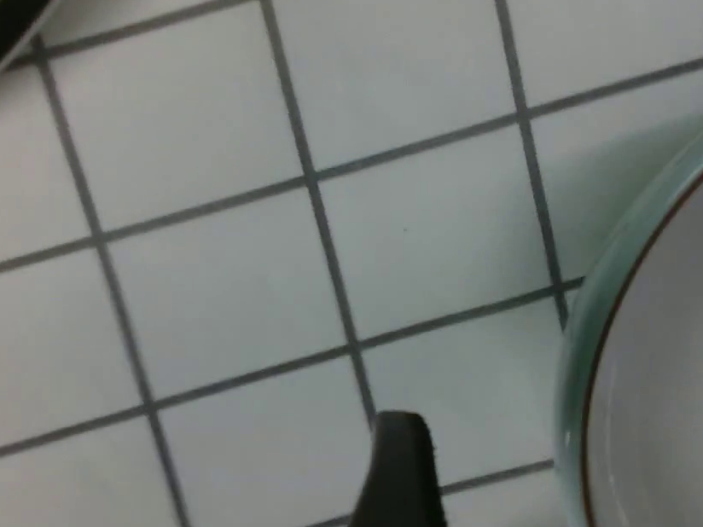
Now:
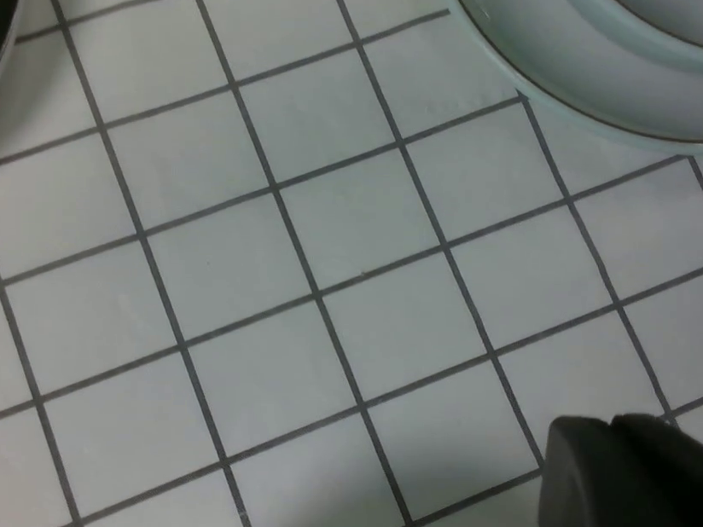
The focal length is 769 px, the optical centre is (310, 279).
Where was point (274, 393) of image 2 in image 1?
[475, 422]
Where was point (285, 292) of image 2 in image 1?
[510, 284]
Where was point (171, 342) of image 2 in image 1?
[340, 342]
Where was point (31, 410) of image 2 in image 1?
[141, 419]
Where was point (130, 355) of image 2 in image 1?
[282, 356]
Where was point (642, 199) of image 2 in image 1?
out of view
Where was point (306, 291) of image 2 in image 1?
[541, 284]
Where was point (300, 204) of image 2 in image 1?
[555, 149]
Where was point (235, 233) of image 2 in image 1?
[449, 188]
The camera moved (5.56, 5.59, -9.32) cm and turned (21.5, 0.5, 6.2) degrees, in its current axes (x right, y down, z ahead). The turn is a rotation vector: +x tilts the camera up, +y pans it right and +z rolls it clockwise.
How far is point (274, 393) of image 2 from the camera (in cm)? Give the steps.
Same point in image 1: (475, 422)
Lens distortion: small
With the camera's turn undone = (475, 422) rotated by (-21.5, -0.5, -6.2) degrees = (527, 736)
Disparity in y = 736 - 393 = 343 px
Pixels from centre = 736 - 279 = 457 px
Depth = (focal length × move down - pixels from centre × move ahead) / disparity = (769 × 5.59 - 457 × (-9.32)) / 343 = (4298.71 - (-4259.24)) / 343 = 8557.95 / 343 = 25.0 cm
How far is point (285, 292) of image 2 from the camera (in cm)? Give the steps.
Same point in image 1: (510, 284)
Lens distortion: small
With the camera's turn undone = (510, 284) rotated by (-21.5, -0.5, -6.2) degrees = (533, 563)
Disparity in y = 563 - 292 = 271 px
Pixels from centre = 563 - 279 = 284 px
Depth = (focal length × move down - pixels from centre × move ahead) / disparity = (769 × 5.59 - 284 × (-9.32)) / 271 = (4298.71 - (-2646.88)) / 271 = 6945.59 / 271 = 25.6 cm
